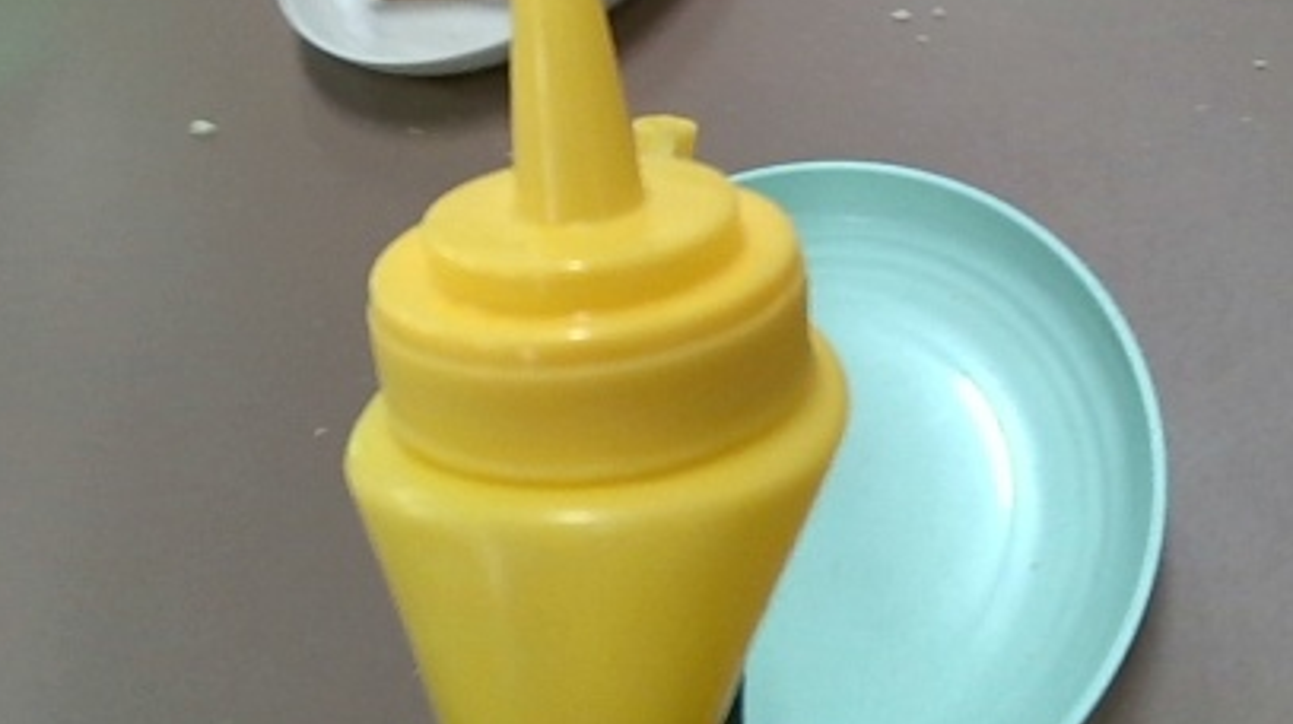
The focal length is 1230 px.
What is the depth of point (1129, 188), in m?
0.368
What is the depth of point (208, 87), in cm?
52.9
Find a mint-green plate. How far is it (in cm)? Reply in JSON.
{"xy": [951, 620], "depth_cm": 30.7}
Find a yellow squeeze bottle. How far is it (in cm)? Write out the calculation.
Location: (592, 446)
Endpoints: (378, 391), (799, 525)
Span in the image = √((799 − 378)² + (525 − 391)²) = 442 px
True span ≈ 3.5 cm
Distance from the camera = focal length × true span ÷ span in the image = 1230 × 3.5 ÷ 442 = 9.7 cm
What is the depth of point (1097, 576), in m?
0.297
